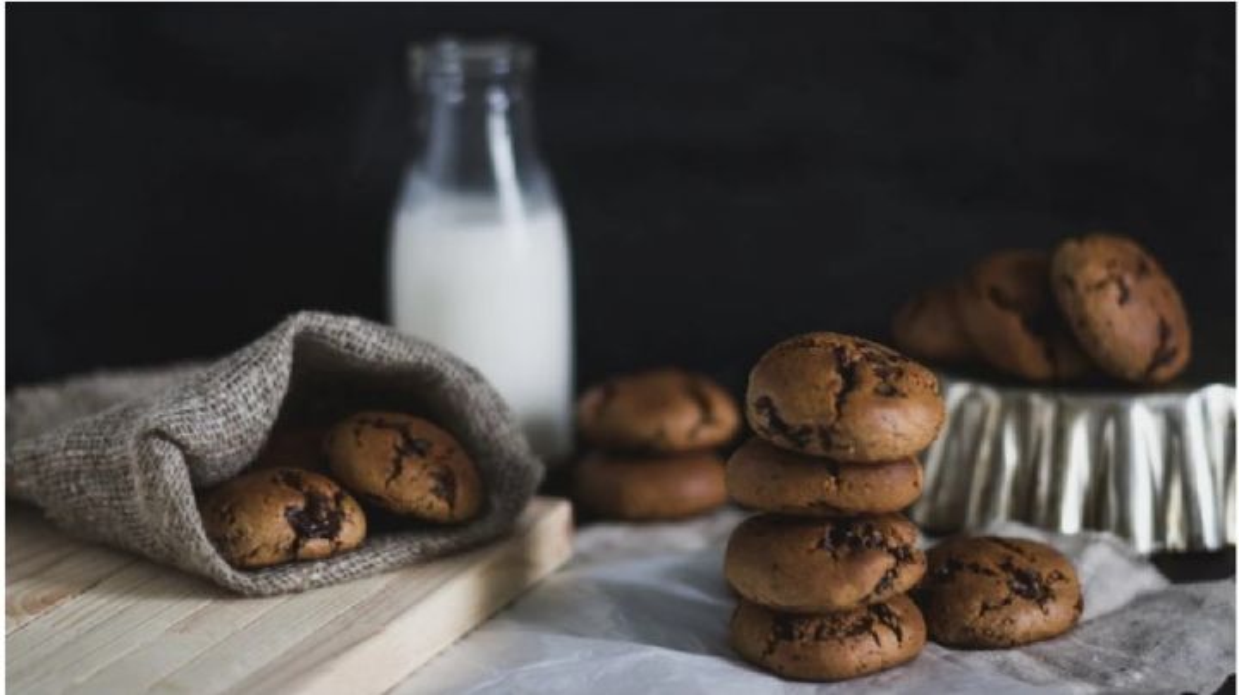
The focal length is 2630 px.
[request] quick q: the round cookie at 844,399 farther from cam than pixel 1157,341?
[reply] nope
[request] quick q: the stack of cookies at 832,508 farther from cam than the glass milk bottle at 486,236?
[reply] nope
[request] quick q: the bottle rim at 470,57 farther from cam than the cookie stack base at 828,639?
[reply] yep
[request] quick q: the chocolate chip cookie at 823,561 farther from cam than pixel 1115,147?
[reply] nope
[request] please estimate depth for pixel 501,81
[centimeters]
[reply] The range from the camera to pixel 501,81 is 100.8 cm.
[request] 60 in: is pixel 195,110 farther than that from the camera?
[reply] nope
